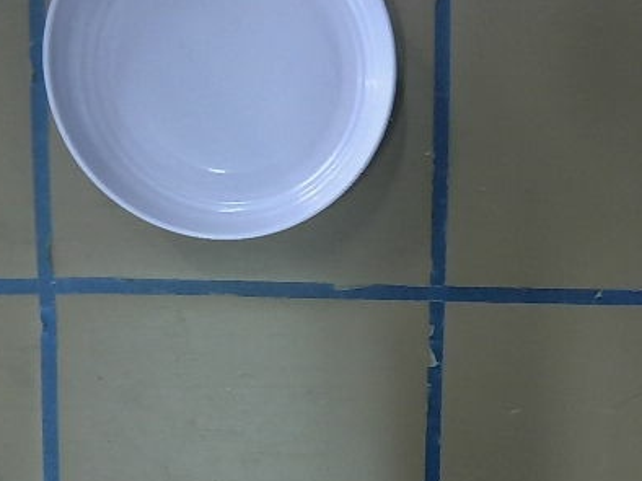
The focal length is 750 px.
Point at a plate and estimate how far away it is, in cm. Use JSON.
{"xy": [222, 61], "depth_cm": 45.1}
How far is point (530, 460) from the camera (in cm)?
49.2
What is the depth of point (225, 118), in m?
0.46
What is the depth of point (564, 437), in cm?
49.1
